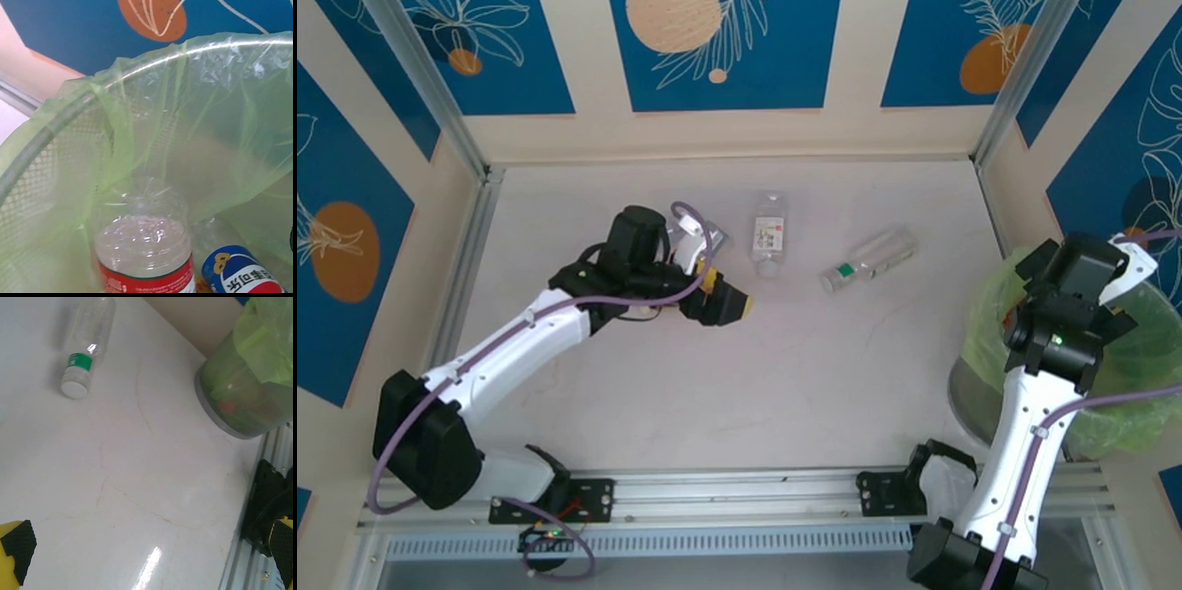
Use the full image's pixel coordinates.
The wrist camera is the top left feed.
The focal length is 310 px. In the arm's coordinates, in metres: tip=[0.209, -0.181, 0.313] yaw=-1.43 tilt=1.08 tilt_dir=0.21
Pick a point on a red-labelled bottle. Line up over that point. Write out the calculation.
Red-labelled bottle: pixel (144, 267)
Spot straight below the gripper: (166, 274)
Gap right in the picture ~ -0.014 m
Gap up in the picture ~ 0.003 m
Picture right, in the arm's axes = (cos(yaw), sin(yaw)) = (cos(-1.43), sin(-1.43)) = (0.140, -0.990)
Picture up, in the arm's axes = (-sin(yaw), cos(yaw)) = (0.990, 0.140)
Move = gap right * picture right + gap up * picture up = -0.014 * (0.140, -0.990) + 0.003 * (0.990, 0.140) = (0.001, 0.014) m
New position = tip + move = (0.209, -0.181) + (0.001, 0.014) = (0.210, -0.167) m
Distance to move = sqrt(0.001**2 + 0.014**2) = 0.014 m
Lined up to begin with (within 0.02 m)? 0.014 < 0.02, so yes
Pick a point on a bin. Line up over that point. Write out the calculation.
Bin: pixel (264, 47)
Spot straight below the gripper: (166, 274)
Gap right in the picture ~ 0.062 m
Gap up in the picture ~ 0.095 m
Picture right, in the arm's axes = (cos(yaw), sin(yaw)) = (cos(-1.43), sin(-1.43)) = (0.140, -0.990)
Picture up, in the arm's axes = (-sin(yaw), cos(yaw)) = (0.990, 0.140)
Move = gap right * picture right + gap up * picture up = 0.062 * (0.140, -0.990) + 0.095 * (0.990, 0.140) = (0.103, -0.048) m
New position = tip + move = (0.209, -0.181) + (0.103, -0.048) = (0.312, -0.229) m
Distance to move = sqrt(0.103**2 + (-0.048)**2) = 0.114 m
Lined up to begin with (within 0.02 m)? 0.114 >= 0.02, so no
